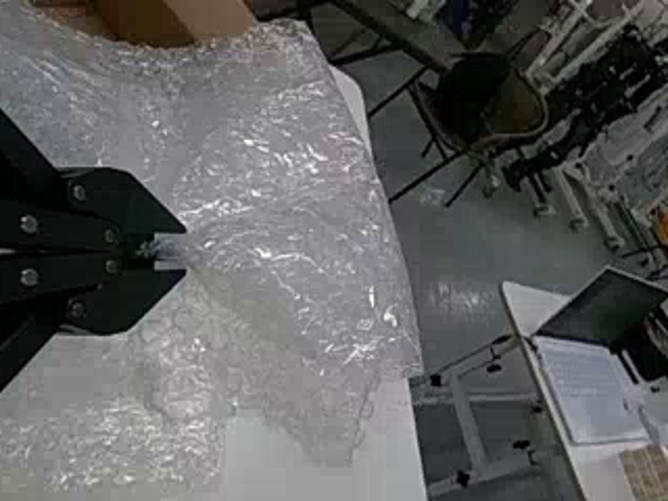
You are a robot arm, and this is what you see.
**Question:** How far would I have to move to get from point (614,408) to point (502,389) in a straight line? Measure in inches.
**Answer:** 38.6 inches

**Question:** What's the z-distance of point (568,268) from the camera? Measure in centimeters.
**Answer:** 316.2 centimeters

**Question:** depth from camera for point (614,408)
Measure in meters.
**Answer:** 1.045 meters

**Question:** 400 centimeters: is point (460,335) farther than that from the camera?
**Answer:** nope

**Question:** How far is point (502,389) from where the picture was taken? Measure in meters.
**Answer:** 1.990 meters

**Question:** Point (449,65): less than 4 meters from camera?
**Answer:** yep

